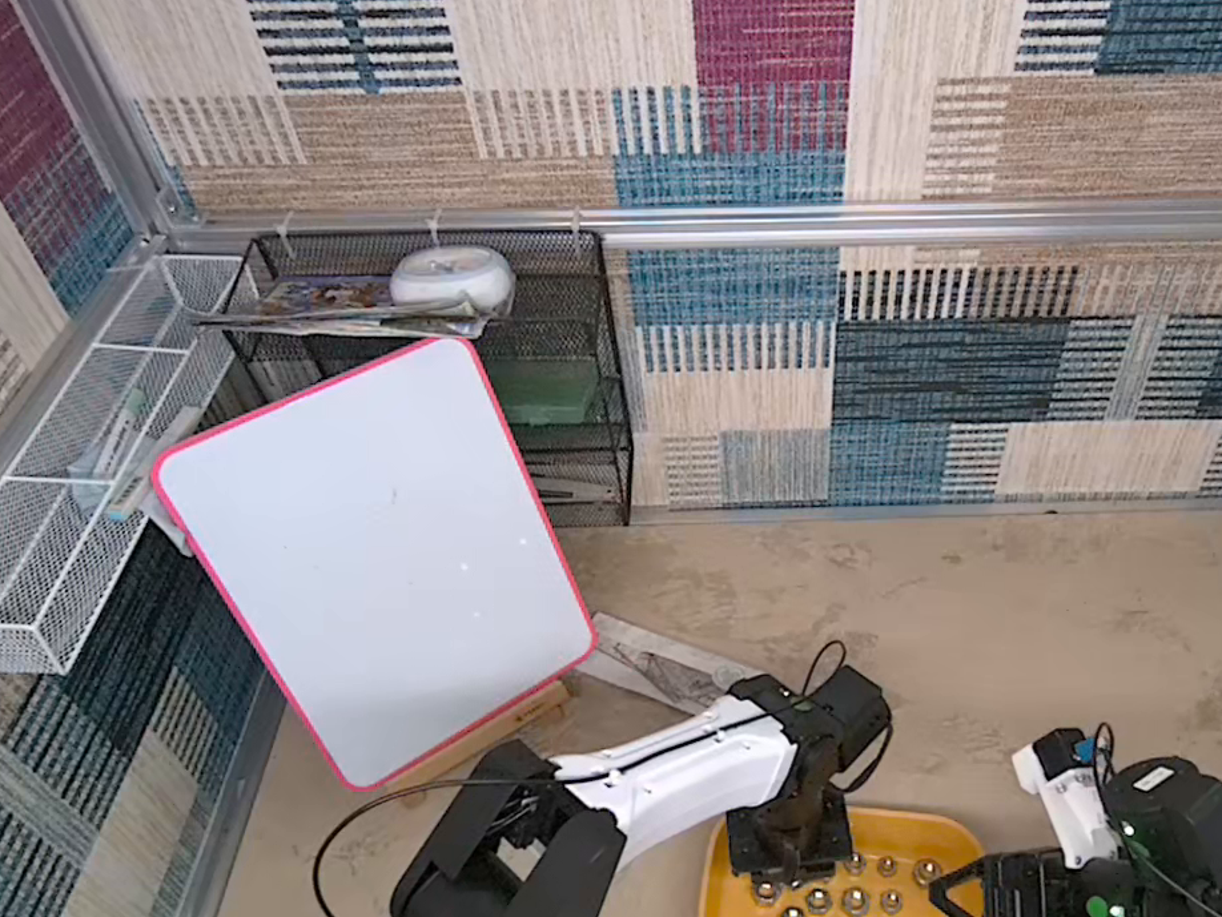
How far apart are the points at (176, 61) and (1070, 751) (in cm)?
90.6
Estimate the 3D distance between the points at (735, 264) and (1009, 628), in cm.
49.2
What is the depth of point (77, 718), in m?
0.836
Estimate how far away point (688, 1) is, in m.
0.817
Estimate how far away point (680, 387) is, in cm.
113.0
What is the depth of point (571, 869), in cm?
50.9
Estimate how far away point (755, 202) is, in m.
0.957
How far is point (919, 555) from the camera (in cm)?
120.1
